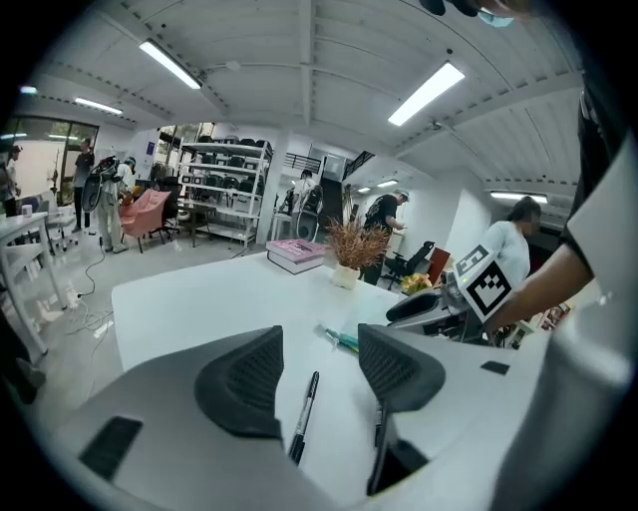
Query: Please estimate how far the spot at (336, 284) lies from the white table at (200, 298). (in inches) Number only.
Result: 16.4
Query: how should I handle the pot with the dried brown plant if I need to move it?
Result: Grip it gently by the pale pot and keep it upright, since the dry stems could snap.
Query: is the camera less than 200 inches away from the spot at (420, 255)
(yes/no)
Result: Yes
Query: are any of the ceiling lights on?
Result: Yes, several of the long ceiling lights are lit.
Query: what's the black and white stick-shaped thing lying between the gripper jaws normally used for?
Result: It's a pen, normally used for writing or marking.
